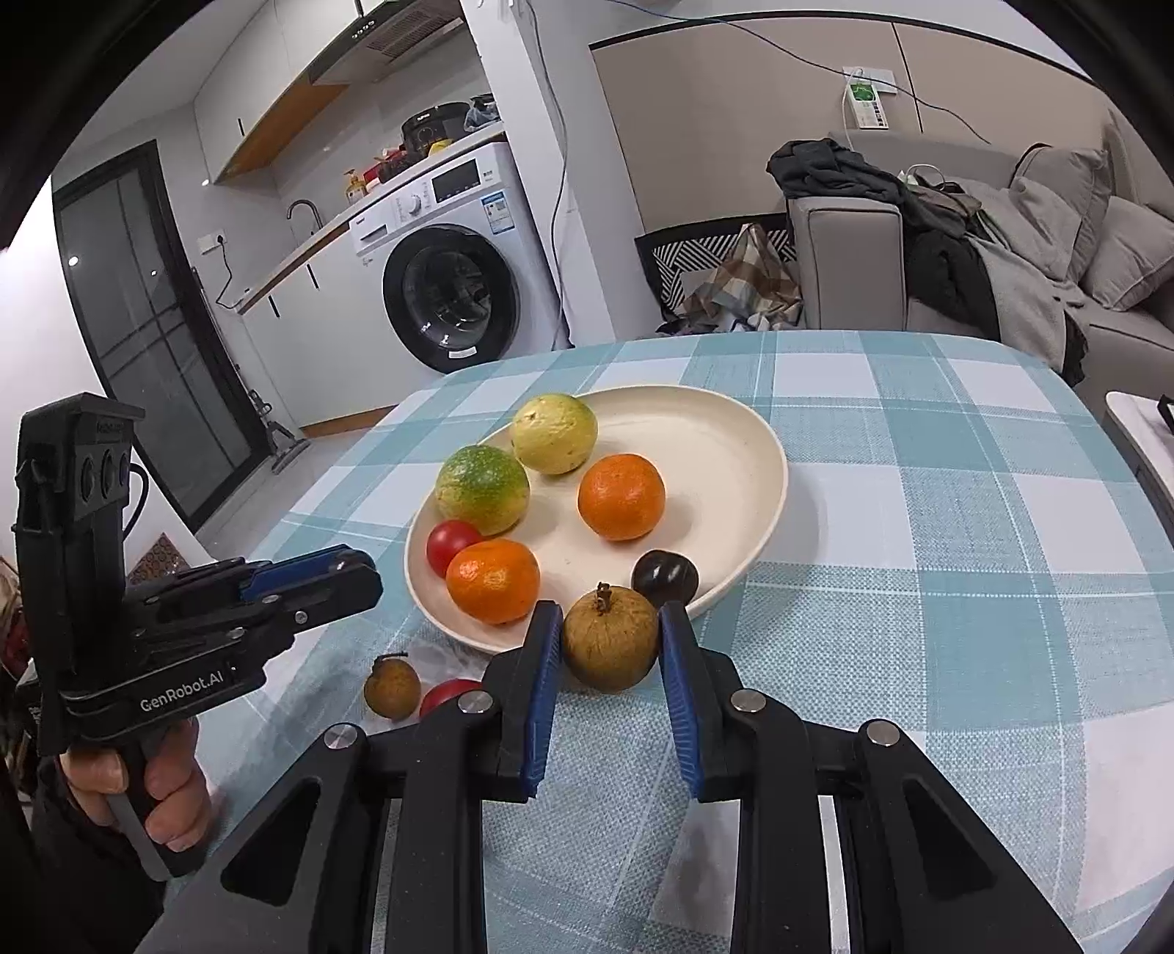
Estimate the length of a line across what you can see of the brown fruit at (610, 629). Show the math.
Real span: about 2.8 cm
Opposite edges: (610, 586), (610, 691)
Span in the image = 691 - 586 = 105 px
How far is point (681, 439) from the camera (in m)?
0.261
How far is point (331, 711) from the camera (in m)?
0.178
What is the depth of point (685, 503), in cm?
22.3
